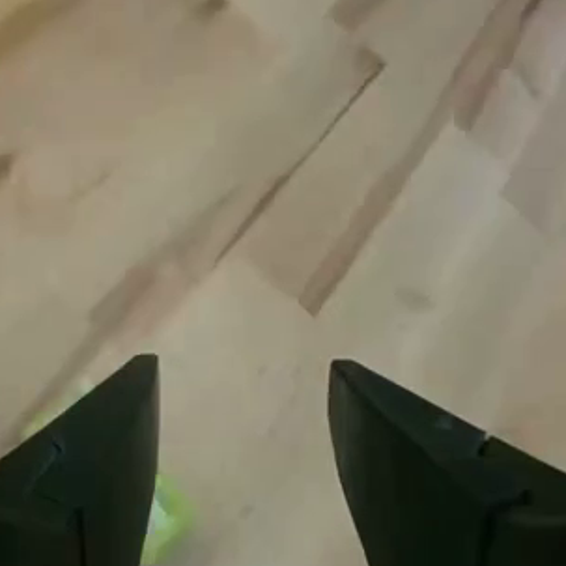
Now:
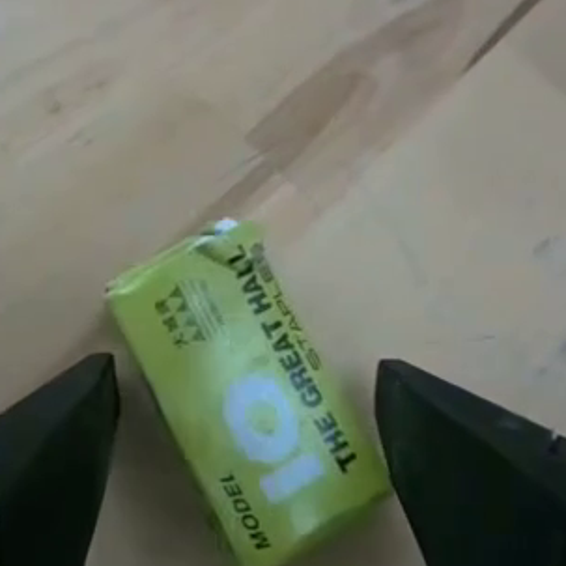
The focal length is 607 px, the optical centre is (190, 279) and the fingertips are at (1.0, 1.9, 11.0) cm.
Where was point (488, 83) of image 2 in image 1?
[226, 277]
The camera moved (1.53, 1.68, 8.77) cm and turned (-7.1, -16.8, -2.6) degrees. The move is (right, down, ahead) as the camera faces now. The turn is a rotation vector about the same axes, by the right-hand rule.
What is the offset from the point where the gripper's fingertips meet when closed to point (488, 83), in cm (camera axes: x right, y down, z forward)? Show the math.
In image 1: (226, 277)
Lens distortion: small
With the camera's turn undone = (226, 277) rotated by (7.1, 16.8, 2.6) degrees = (416, 204)
Parallax in y = 204 − 83 = 121 px
Pixels from centre = 204 − 279 = -75 px
Depth = (focal length × move down − pixels from centre × move ahead) / parallax = (607 × 1.68 − (-75) × 8.77) / 121 = (1019.76 − (-657.75)) / 121 = 1677.51 / 121 = 13.9 cm
Right of the camera = (x − centre x) × depth / focal length = (488 − 190) × 13.9 / 607 = 6.8 cm
Down from the camera = (y − centre y) × depth / focal length = (83 − 279) × 13.9 / 607 = -4.5 cm
Offset = (right, down, depth) − fingertips = (6.8, -4.5, 13.9) − (1.0, 1.9, 11.0) = (5.8, -6.4, 2.9) cm
Would closing now pinch that exact spot? no
